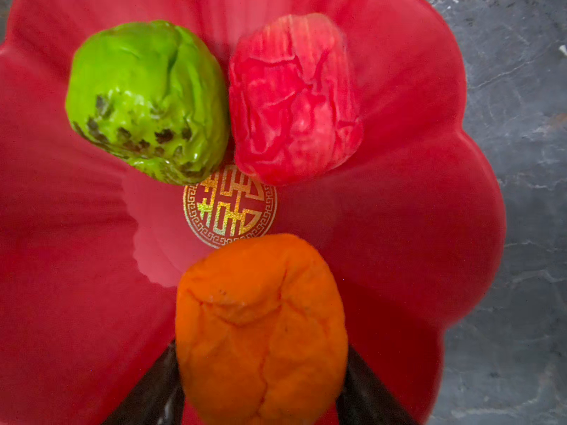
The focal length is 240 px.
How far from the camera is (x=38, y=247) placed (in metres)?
0.11

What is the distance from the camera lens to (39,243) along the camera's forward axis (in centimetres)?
11.3

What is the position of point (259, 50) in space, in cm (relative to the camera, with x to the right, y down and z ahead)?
(-1.0, -6.2, 9.7)

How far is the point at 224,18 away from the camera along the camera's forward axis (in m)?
0.14

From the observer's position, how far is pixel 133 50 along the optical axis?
0.08 m

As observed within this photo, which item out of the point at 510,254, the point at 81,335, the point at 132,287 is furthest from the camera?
the point at 510,254

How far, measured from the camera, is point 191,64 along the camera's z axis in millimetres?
97

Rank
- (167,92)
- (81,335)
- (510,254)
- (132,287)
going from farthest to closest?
(510,254) → (132,287) → (81,335) → (167,92)

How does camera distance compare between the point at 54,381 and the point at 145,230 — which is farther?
the point at 145,230

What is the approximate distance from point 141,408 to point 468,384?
7.74 inches

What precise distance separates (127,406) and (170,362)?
0.056 feet

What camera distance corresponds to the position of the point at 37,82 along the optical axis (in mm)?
111

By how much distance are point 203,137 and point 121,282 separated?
97 mm

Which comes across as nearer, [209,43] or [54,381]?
[54,381]

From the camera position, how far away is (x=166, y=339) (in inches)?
5.15

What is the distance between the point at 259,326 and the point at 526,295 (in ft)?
0.65

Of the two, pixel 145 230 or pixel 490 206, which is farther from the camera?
pixel 145 230

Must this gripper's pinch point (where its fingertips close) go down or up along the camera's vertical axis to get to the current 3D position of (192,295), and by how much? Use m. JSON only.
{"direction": "up", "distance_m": 0.025}

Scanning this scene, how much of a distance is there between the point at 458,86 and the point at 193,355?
0.504 ft

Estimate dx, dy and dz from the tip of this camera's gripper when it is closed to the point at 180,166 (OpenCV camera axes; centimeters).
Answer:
(-4.0, -7.1, 1.5)

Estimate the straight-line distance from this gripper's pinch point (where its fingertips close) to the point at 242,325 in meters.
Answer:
0.03

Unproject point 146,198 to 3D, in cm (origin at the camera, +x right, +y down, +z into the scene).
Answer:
(-8.8, -0.8, 14.5)

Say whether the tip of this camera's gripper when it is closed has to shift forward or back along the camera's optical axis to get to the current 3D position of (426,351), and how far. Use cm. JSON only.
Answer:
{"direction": "forward", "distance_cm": 1.9}

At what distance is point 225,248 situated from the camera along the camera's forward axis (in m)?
0.08

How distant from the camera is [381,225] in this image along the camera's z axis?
0.474 feet

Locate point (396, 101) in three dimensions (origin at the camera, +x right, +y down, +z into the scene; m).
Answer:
(0.061, -0.057, 0.136)
